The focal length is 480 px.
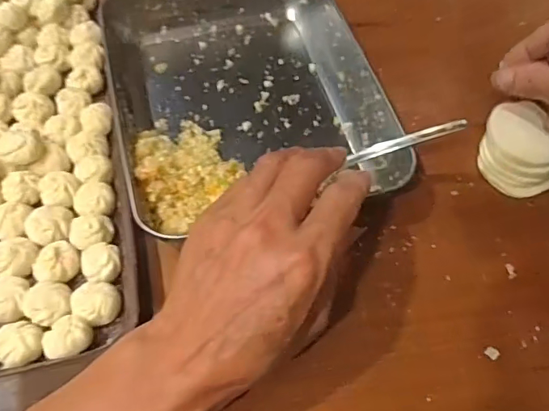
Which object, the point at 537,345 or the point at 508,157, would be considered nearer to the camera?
the point at 537,345

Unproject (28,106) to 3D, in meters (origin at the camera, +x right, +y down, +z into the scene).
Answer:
(-0.194, -0.078, 0.375)

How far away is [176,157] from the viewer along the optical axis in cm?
34.5

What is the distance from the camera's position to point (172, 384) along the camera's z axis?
0.230 metres

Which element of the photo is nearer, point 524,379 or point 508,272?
point 524,379

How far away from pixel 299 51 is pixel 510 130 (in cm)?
19.3

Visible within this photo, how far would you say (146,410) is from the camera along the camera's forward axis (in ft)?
0.740

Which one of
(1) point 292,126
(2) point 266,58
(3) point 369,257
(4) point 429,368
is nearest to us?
(4) point 429,368

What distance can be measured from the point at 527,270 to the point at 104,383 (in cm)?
29.2

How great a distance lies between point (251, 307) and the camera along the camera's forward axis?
227 mm

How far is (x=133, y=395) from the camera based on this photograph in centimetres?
23.0

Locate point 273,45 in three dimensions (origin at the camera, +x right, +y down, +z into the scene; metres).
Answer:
(-0.001, -0.149, 0.450)

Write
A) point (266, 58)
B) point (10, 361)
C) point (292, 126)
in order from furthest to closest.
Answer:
point (266, 58) > point (292, 126) > point (10, 361)

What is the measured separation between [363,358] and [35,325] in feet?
0.676

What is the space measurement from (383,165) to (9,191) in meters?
0.275

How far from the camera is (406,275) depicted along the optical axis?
340 millimetres

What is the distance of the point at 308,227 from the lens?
0.762 feet

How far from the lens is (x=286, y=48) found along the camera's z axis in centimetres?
44.8

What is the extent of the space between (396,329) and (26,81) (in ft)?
1.132

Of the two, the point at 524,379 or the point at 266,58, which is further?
the point at 266,58

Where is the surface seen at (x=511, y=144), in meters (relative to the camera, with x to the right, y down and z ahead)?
(0.183, -0.047, 0.376)

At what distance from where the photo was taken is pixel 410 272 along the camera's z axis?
0.341m

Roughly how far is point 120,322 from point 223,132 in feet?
0.569
